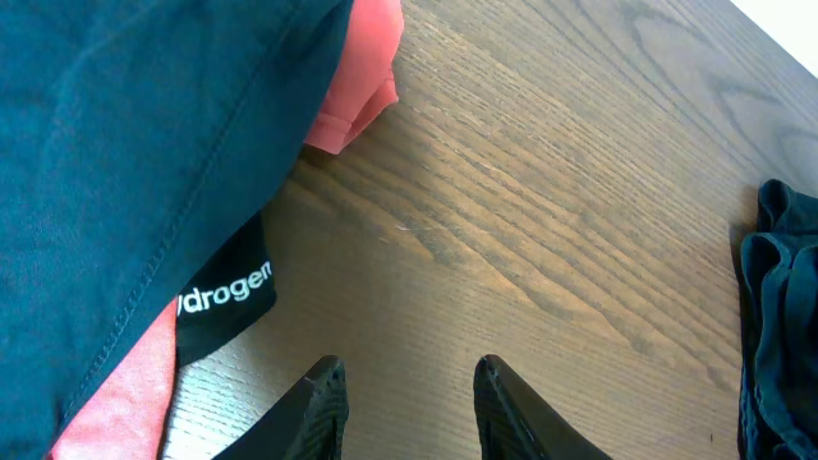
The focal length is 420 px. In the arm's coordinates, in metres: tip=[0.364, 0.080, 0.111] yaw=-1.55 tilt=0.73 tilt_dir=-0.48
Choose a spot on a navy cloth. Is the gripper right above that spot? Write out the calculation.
Navy cloth: pixel (780, 249)
Spot straight below the gripper: (313, 337)
Error right in the picture ≈ 0.357 m
Error up in the picture ≈ 0.061 m
Picture right, in the arm's axes = (cos(yaw), sin(yaw)) = (cos(-1.55), sin(-1.55)) = (0.021, -1.000)
Picture up, in the arm's axes = (-sin(yaw), cos(yaw)) = (1.000, 0.021)
Move = error right × picture right + error up × picture up = 0.357 × (0.021, -1.000) + 0.061 × (1.000, 0.021) = (0.068, -0.356) m
New position = tip + move = (0.364, 0.080) + (0.068, -0.356) = (0.432, -0.276) m
Distance to move = √(0.068² + (-0.356)²) = 0.362 m
Lined up (within 0.02 m)? 0.362 ≥ 0.02, so no
